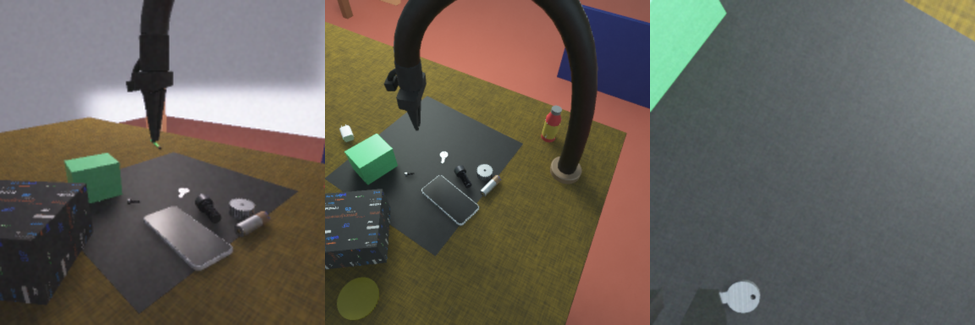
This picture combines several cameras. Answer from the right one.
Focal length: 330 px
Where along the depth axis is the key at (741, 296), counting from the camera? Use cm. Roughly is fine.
22 centimeters
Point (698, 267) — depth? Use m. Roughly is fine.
0.22 meters
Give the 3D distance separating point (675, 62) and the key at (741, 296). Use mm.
156 millimeters
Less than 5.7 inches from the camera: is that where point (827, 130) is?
no
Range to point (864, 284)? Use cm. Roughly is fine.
23 centimeters
